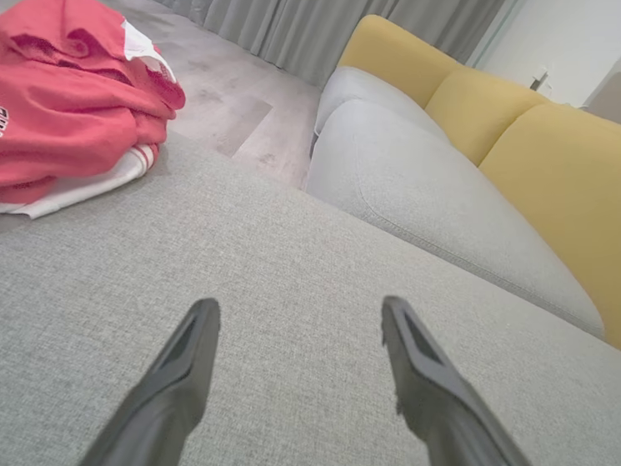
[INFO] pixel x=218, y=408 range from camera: 0.18 m
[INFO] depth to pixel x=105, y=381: 0.17 m
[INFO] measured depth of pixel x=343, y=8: 3.44 m
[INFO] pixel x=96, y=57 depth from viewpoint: 0.29 m
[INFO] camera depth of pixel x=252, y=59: 3.25 m
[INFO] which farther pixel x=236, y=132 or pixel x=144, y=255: Pixel x=236, y=132
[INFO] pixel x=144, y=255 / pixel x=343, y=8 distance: 3.68 m
